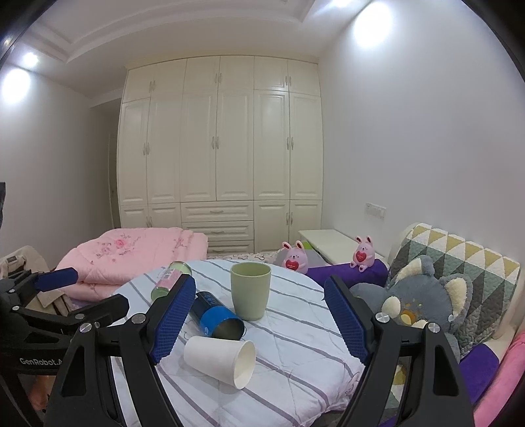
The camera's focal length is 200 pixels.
Q1. Suppose I mirror this picture across its vertical axis. Would the grey plush toy then appear on the left or right?
A: right
B: left
A1. B

Q2. Suppose the white paper cup located at column 228, row 361 got nudged directly away from the grey plush toy. Would it move to the left or right in the image?
A: left
B: right
A2. A

Q3. If this photo were flipped upside down, would the white paper cup located at column 228, row 361 appear below the pale green cup located at column 250, row 278?
A: no
B: yes
A3. A

Q4. Towing the grey plush toy and the white paper cup located at column 228, row 361 away from the lens together, is the white paper cup located at column 228, row 361 the trailing one?
A: yes
B: no
A4. A

Q5. If the true camera distance of the pale green cup located at column 250, row 278 were mistakenly recorded as the distance of the white paper cup located at column 228, row 361, would the recorded value for the white paper cup located at column 228, row 361 be too high or too low?
A: too high
B: too low
A5. A

